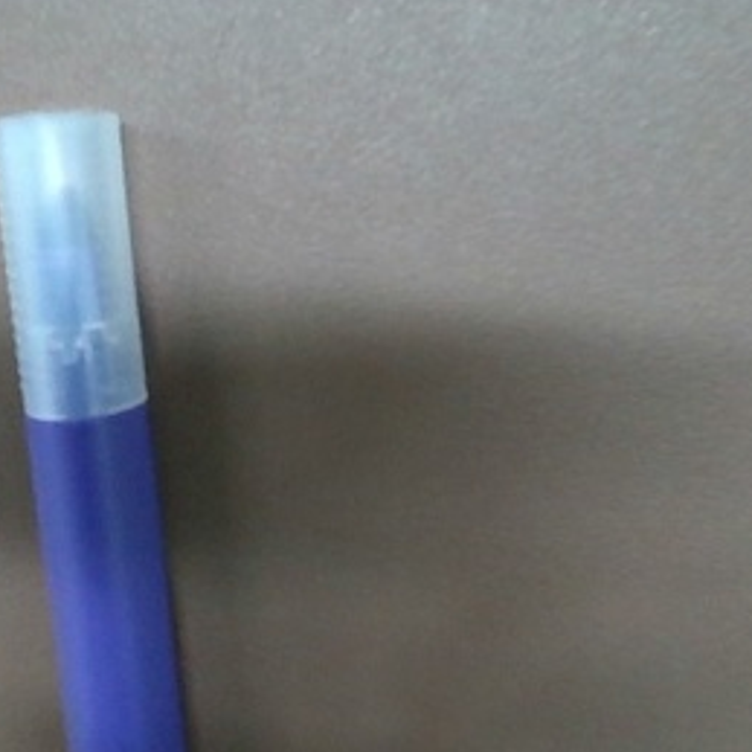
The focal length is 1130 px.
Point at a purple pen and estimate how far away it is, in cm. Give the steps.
Position in the image: (53, 158)
Edge pixels: (53, 605), (165, 592)
Span in pixels = √((165 - 53)² + (605 - 592)²) = 113 px
True span ≈ 1.4 cm
Depth = focal length · true span / span in pixels = 1130 · 1.4 / 113 = 14.0 cm
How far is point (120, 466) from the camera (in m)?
0.136
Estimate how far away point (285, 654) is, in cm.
15.0
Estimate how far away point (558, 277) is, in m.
0.136
